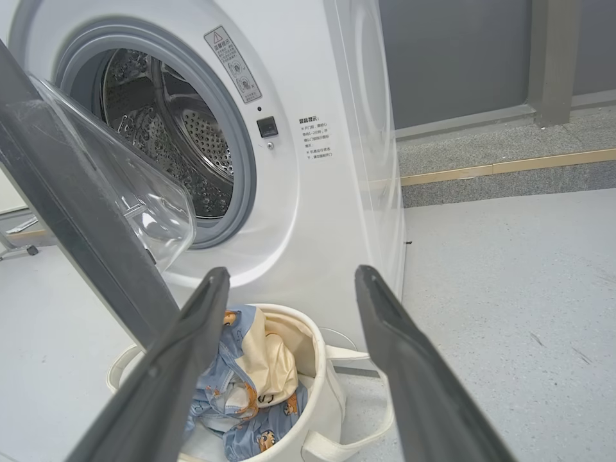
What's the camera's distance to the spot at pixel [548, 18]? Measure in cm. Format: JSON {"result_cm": 90.2}
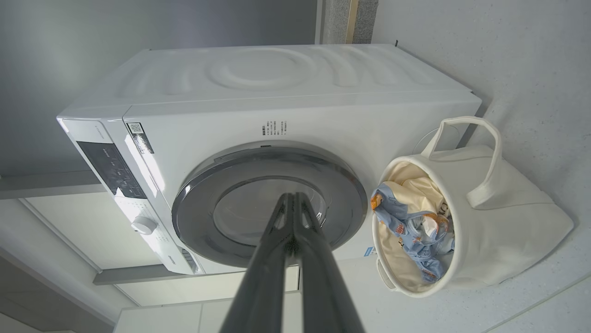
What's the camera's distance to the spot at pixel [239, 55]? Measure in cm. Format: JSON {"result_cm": 65.9}
